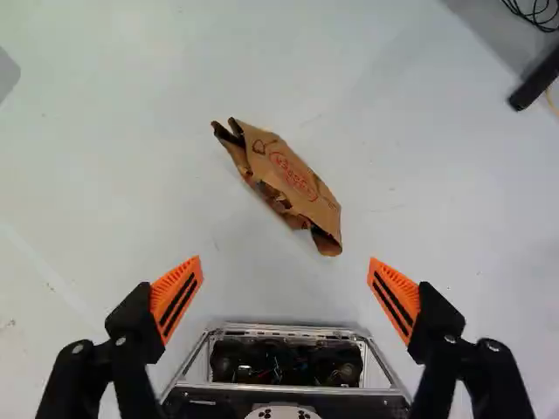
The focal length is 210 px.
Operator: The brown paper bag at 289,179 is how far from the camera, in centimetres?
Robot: roughly 51.3 cm
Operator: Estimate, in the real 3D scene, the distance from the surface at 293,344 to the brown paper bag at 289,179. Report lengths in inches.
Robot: roughly 21.2 in
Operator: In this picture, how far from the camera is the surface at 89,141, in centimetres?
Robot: roughly 75.1 cm
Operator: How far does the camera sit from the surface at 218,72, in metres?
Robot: roughly 0.744 m
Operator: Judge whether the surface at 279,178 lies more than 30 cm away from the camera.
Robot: yep
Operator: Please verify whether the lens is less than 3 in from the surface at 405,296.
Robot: nope
